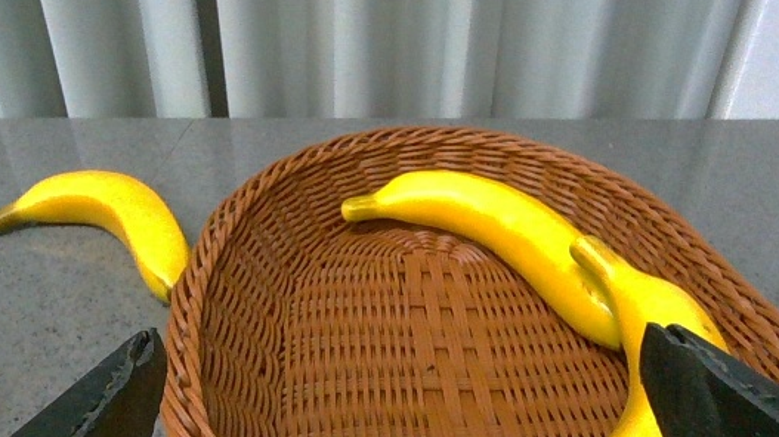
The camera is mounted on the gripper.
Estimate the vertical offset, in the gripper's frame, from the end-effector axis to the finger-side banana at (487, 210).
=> 11.4 cm down.
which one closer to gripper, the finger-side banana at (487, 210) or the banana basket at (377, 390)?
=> The banana basket.
